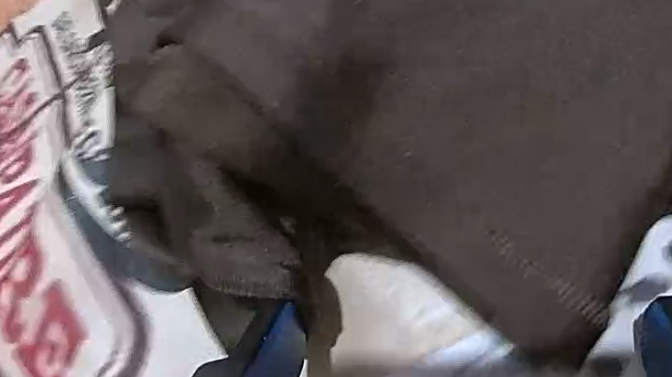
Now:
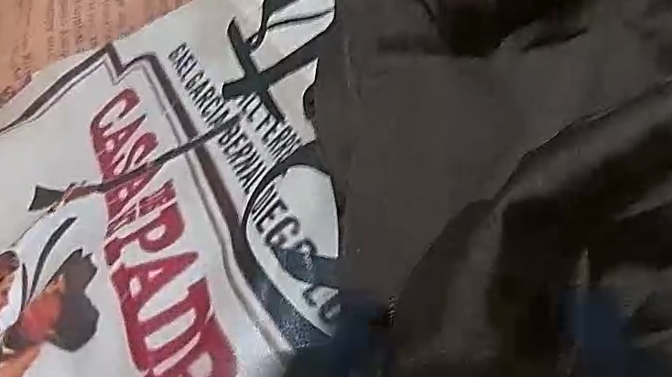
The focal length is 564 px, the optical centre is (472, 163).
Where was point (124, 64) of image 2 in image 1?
[20, 38]
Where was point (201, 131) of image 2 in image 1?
[67, 82]
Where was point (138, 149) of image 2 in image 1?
[23, 108]
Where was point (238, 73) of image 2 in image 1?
[97, 27]
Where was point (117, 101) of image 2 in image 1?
[12, 70]
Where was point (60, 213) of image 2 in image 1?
out of view
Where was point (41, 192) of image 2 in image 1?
out of view
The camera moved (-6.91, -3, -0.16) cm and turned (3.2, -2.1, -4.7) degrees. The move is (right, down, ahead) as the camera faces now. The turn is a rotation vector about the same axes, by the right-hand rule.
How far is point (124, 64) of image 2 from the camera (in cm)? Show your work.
Match in image 1: (20, 38)
Lens distortion: too large to triangulate
Depth by eye ≈ 29.6 cm
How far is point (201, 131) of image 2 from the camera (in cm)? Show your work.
Match in image 1: (67, 82)
Lens distortion: too large to triangulate
Depth by eye ≈ 24.7 cm
